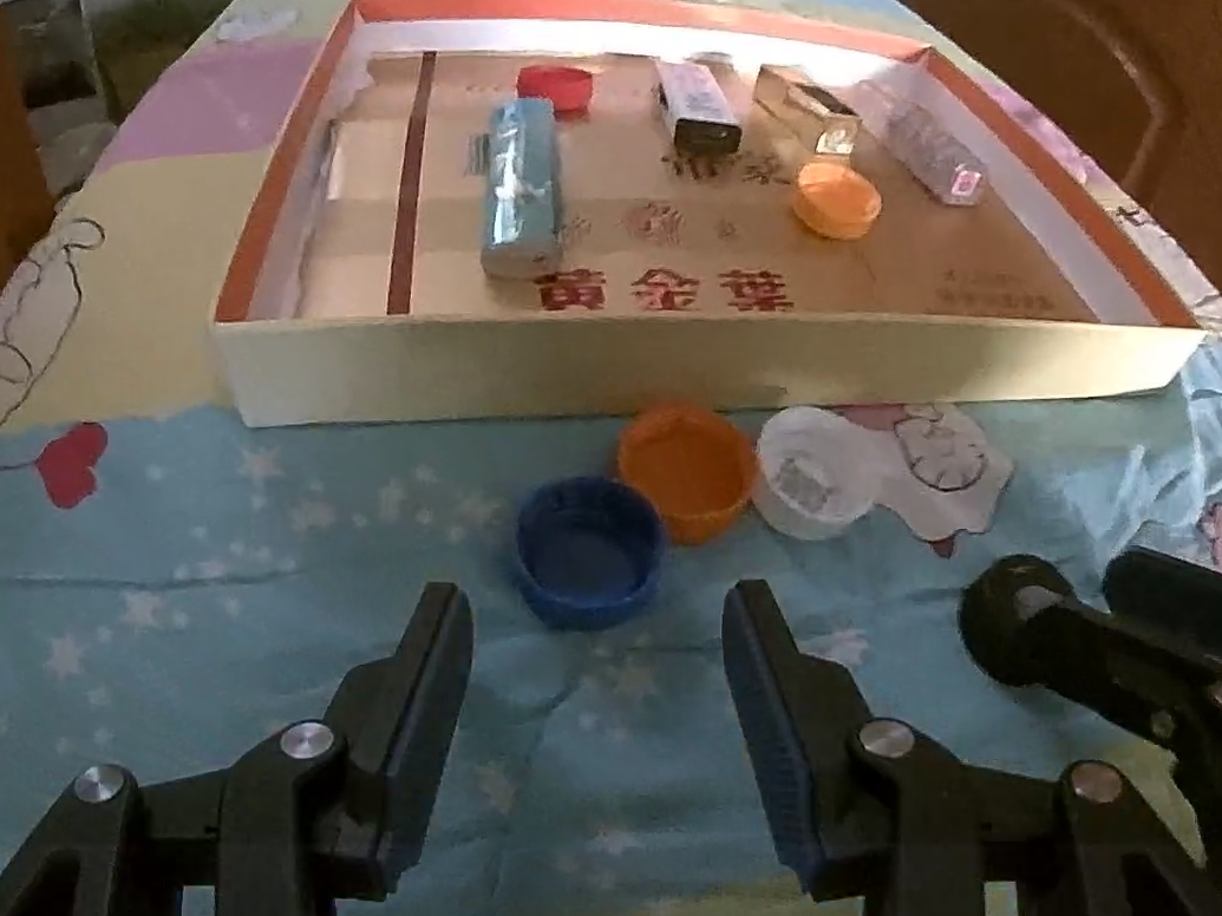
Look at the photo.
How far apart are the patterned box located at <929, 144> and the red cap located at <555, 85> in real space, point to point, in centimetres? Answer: 15.3
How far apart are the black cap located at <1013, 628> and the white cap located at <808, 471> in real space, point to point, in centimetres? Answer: 5.9
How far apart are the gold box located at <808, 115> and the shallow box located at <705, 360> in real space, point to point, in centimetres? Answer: 16.6
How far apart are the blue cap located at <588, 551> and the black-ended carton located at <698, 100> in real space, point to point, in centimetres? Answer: 19.0
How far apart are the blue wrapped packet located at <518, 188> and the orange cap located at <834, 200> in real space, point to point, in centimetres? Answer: 10.5
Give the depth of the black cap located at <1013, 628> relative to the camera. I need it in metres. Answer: 0.133
